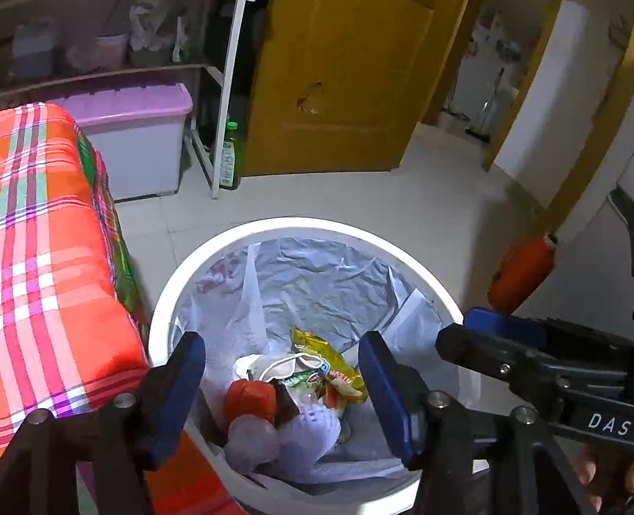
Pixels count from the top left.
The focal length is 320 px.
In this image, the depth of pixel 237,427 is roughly 22 centimetres.
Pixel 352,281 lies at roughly 32 centimetres from the camera.
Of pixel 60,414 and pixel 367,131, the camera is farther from pixel 367,131.
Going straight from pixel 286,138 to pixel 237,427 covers 103 centimetres.
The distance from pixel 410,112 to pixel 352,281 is 124 centimetres.
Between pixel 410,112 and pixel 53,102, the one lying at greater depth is pixel 410,112.
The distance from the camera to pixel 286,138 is 109 centimetres.
